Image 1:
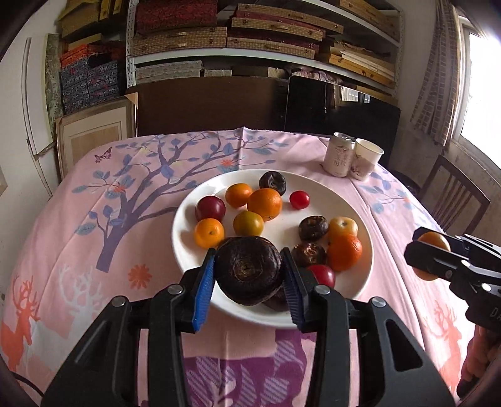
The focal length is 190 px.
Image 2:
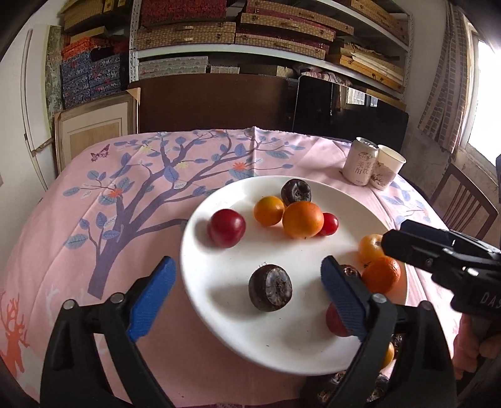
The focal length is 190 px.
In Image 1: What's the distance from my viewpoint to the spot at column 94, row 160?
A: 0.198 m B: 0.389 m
B
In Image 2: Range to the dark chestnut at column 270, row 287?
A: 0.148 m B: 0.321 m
A
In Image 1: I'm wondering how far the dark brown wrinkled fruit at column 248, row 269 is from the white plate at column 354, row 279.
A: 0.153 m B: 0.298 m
A
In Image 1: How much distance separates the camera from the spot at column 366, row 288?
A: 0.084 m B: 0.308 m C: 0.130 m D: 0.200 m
D
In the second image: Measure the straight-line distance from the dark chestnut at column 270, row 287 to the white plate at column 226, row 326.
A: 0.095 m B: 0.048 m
B
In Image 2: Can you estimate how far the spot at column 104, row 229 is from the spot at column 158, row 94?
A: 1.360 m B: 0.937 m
B
